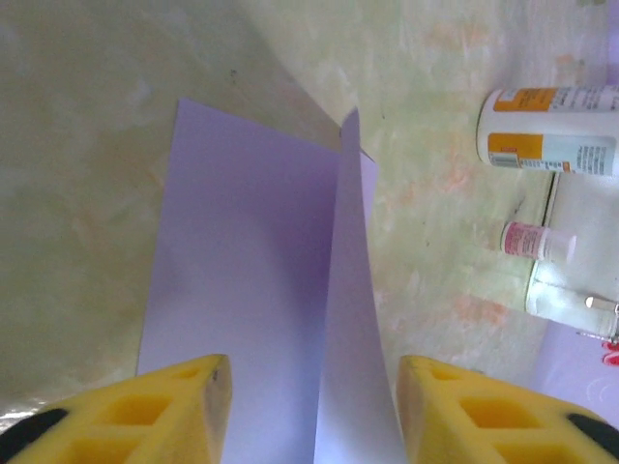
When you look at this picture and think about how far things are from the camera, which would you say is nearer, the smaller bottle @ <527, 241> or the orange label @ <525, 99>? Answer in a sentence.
Of the smaller bottle @ <527, 241> and the orange label @ <525, 99>, the shallower in depth is the orange label.
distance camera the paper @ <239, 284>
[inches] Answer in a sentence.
The paper @ <239, 284> lies at roughly 5.1 inches from the camera.
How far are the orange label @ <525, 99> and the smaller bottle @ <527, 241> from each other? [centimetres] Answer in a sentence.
In the real scene, the orange label @ <525, 99> and the smaller bottle @ <527, 241> are separated by 13.5 centimetres, point to point.
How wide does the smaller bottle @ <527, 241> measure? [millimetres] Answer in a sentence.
The smaller bottle @ <527, 241> measures 27 millimetres across.
